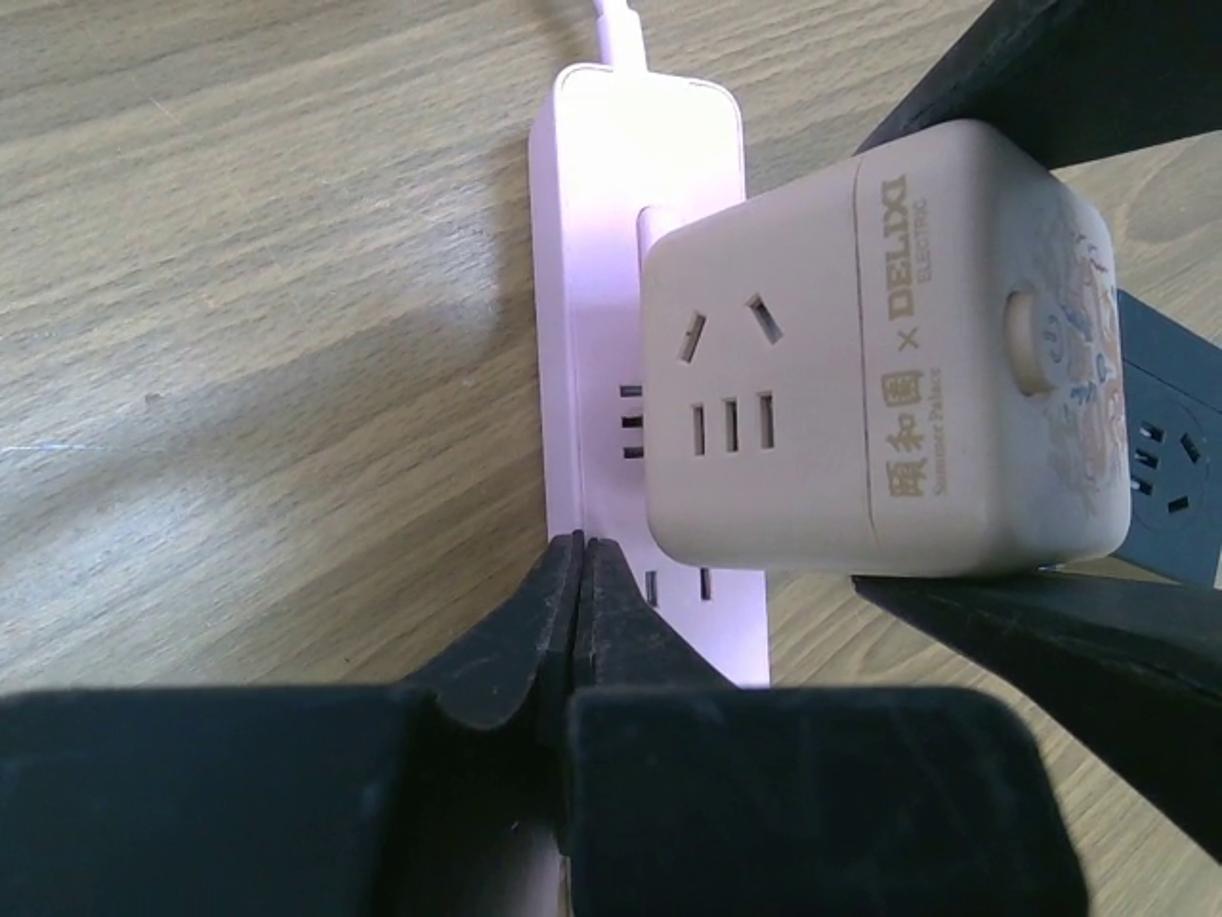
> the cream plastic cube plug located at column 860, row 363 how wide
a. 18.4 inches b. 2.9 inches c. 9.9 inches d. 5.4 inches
b.
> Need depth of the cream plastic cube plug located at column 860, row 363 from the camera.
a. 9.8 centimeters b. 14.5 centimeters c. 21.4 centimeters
a.
